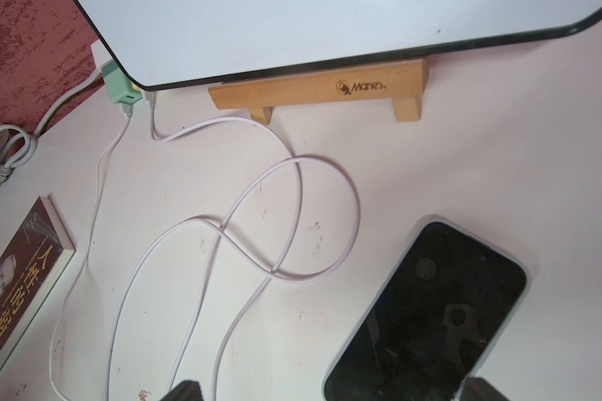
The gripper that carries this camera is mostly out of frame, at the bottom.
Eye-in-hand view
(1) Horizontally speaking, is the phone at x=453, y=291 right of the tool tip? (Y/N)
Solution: Y
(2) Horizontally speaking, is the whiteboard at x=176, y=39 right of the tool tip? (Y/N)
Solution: N
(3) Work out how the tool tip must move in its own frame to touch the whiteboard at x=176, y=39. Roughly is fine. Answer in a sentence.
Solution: The gripper should go 14 cm to the left, 13 cm up and 24 cm forward.
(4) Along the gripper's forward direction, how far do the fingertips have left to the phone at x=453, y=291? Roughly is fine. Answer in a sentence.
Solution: Projected onto the approach axis, the distance from the fingertips to the phone at x=453, y=291 comes to 9 cm.
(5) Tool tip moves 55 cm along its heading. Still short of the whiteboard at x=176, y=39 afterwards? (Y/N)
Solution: N
